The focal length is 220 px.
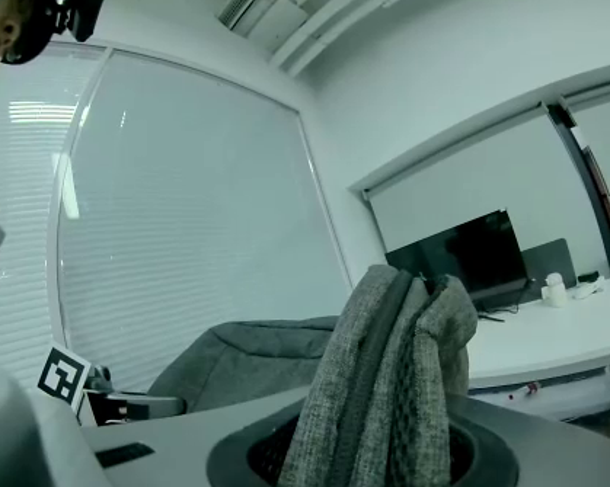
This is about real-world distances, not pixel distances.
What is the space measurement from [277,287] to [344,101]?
1.443 meters

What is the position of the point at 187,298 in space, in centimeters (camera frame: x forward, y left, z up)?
(69.3, 38.5, -16.4)

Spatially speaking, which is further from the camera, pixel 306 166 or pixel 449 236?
pixel 306 166

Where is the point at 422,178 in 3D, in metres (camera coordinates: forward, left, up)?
(1.237, -0.710, 0.437)

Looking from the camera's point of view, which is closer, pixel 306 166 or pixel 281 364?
pixel 281 364

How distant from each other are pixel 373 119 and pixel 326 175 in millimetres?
488

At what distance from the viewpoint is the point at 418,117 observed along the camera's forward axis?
3.648 feet

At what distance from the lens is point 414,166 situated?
50.50 inches

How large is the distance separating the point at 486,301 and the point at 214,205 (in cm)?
120.4

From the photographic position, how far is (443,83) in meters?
0.991

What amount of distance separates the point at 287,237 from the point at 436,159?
100.3cm

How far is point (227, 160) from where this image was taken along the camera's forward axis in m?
1.010

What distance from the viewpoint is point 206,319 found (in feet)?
2.291

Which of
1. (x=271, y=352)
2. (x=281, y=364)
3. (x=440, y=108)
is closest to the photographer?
(x=281, y=364)

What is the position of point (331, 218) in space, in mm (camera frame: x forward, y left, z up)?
(1285, -148, 145)

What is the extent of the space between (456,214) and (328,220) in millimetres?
755

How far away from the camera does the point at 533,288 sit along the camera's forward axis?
2.054ft

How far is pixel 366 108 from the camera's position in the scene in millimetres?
1393

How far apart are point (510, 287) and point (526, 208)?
1.665ft

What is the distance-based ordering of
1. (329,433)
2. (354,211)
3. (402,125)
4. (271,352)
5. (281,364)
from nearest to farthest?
1. (329,433)
2. (281,364)
3. (271,352)
4. (402,125)
5. (354,211)

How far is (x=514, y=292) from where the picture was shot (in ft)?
2.032

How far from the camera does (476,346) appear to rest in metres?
0.541

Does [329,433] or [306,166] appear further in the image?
[306,166]
